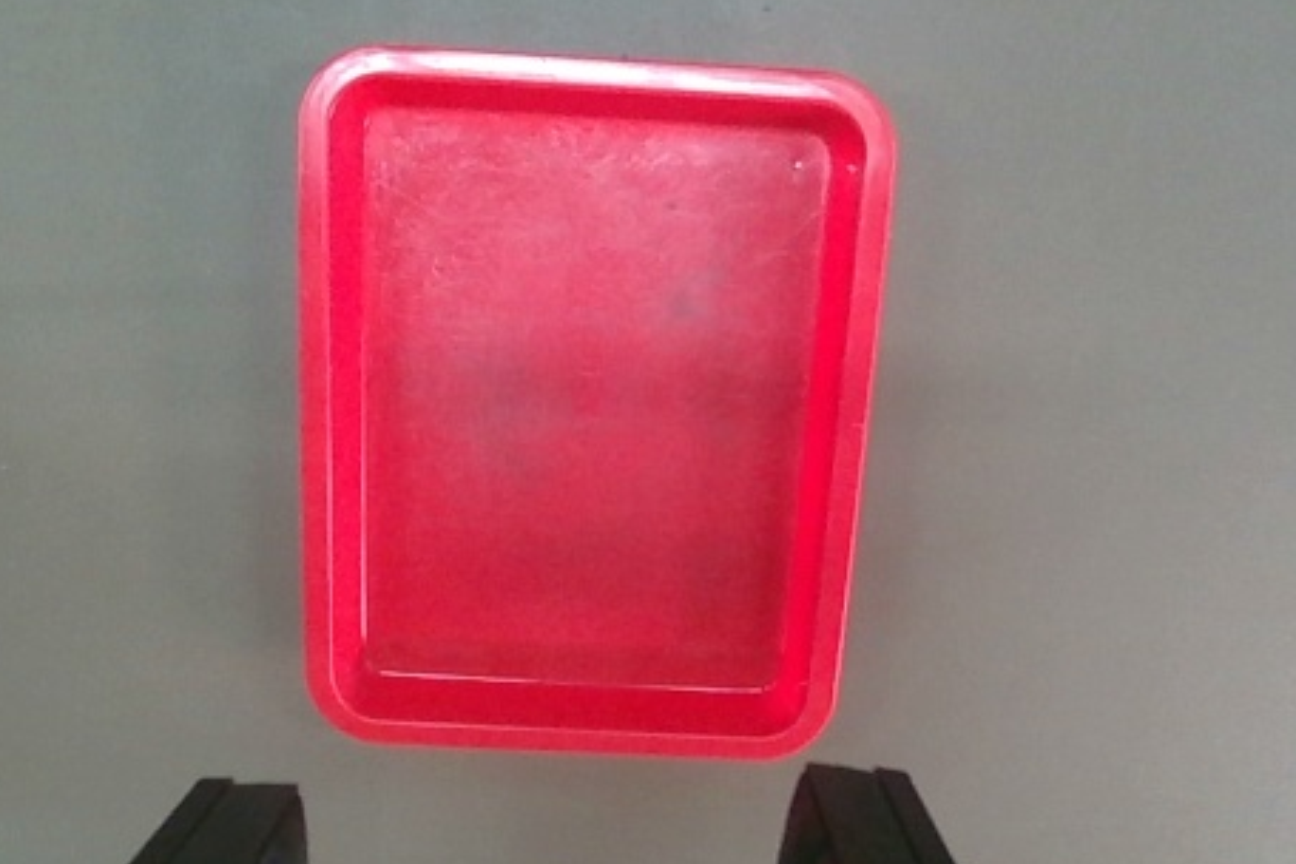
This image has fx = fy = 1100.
- the red tray near (595, 274) breadth: 26.2 centimetres.
- depth of the red tray near (595, 274): 52.8 centimetres.
